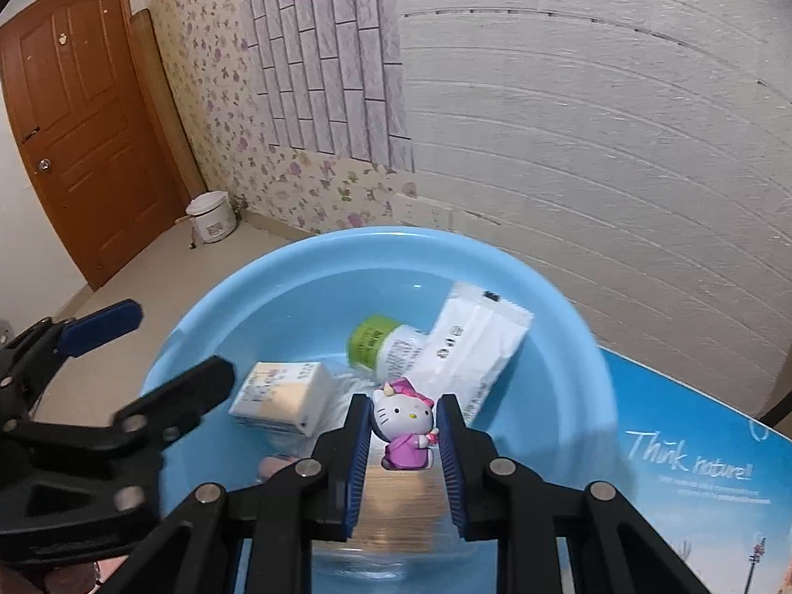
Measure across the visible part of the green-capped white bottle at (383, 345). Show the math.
True size ≈ 4.2 cm
Opposite edges: (368, 374), (397, 321)
Size in pixels = √((397 - 368)² + (374 - 321)²) = 60 px
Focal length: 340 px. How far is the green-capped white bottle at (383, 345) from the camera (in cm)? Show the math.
Distance = focal length · true size / size in pixels = 340 · 4.2 / 60 = 23.8 cm
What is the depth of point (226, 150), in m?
1.310
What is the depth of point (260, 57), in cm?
78.0
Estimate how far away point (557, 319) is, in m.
0.170
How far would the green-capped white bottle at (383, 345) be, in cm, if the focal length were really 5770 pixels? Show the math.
Distance = focal length · true size / size in pixels = 5770 · 4.2 / 60 = 403.9 cm
